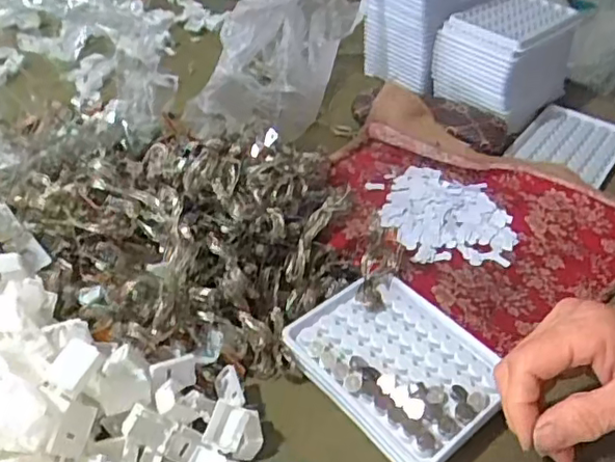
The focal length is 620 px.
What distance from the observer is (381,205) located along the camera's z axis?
21.22 inches

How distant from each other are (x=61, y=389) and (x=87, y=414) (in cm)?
2.7

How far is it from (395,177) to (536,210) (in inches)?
5.14

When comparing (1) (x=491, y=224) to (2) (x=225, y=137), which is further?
(2) (x=225, y=137)

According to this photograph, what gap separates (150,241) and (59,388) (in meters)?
0.143

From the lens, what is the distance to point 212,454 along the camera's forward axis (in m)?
0.356

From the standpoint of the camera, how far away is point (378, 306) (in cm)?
43.1

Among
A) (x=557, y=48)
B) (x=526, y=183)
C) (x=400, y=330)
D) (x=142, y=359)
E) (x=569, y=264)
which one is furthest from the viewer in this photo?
(x=557, y=48)

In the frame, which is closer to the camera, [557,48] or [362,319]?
[362,319]

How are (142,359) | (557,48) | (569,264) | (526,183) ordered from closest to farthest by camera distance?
(142,359), (569,264), (526,183), (557,48)

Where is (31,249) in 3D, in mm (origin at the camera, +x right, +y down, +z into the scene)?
(-189, 12, 445)

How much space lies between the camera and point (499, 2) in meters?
0.659

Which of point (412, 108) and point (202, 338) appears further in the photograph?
point (412, 108)

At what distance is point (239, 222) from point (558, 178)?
0.938 feet

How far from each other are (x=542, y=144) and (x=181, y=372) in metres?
0.433

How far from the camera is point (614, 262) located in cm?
47.6

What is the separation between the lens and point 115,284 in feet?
1.368

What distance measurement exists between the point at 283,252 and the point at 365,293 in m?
0.079

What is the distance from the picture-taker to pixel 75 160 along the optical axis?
1.681ft

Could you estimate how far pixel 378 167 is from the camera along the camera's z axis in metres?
0.583

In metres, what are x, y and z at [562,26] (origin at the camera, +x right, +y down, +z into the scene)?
(0.268, -0.215, 0.624)

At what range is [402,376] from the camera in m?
0.393

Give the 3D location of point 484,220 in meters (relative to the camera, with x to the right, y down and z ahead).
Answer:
(0.151, -0.009, 0.515)
